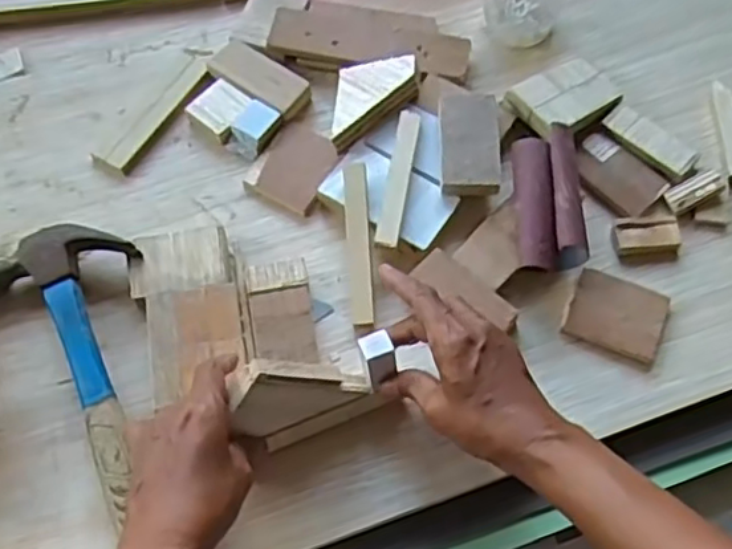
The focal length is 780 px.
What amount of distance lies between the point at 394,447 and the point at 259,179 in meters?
0.221

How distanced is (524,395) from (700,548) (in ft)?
0.385

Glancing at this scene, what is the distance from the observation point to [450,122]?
0.566 m

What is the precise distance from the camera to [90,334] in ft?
1.698

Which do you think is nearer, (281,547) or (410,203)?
(281,547)

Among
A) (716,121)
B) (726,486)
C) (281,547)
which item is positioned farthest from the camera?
(716,121)

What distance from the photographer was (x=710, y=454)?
1.767 ft

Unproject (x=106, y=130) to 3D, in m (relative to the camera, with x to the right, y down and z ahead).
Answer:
(-0.201, -0.111, 0.601)

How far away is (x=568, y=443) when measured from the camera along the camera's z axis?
1.343 ft

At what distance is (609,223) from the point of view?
560 mm

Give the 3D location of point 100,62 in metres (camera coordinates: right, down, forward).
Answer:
(-0.216, -0.172, 0.631)

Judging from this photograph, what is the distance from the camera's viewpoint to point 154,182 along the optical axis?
0.589 meters

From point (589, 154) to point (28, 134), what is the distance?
0.429 meters

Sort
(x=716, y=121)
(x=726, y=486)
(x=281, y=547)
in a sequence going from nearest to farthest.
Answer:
(x=281, y=547) → (x=726, y=486) → (x=716, y=121)

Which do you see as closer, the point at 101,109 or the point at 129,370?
the point at 129,370

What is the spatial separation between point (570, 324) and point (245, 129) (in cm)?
27.7

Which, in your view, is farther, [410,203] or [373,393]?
[410,203]

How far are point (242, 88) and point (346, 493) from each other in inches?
12.37

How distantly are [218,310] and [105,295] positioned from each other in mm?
84

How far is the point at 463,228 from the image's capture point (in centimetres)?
56.1

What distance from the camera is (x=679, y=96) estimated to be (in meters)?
0.608

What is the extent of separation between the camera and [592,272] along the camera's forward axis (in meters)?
0.544

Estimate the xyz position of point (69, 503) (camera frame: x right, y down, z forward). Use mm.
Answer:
(-185, 143, 485)
